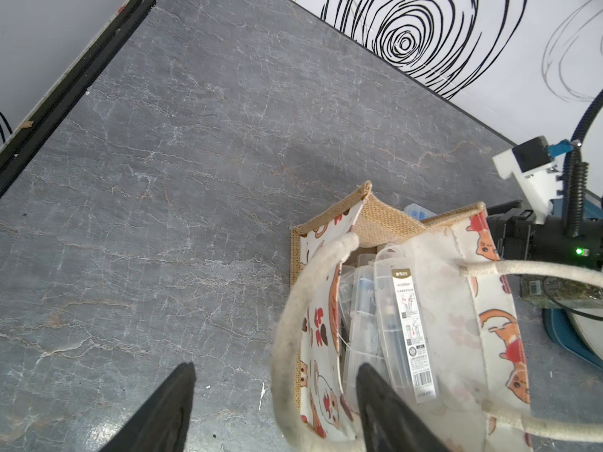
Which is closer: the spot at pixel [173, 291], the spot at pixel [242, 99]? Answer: the spot at pixel [173, 291]
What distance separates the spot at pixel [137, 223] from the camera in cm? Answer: around 26.8 cm
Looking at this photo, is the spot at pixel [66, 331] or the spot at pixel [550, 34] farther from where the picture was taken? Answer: the spot at pixel [550, 34]
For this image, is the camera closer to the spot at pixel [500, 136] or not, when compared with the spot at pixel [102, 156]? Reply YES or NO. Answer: NO
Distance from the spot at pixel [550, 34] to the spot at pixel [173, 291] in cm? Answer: around 65.8 cm
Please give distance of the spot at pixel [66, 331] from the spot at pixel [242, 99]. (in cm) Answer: around 33.1 cm
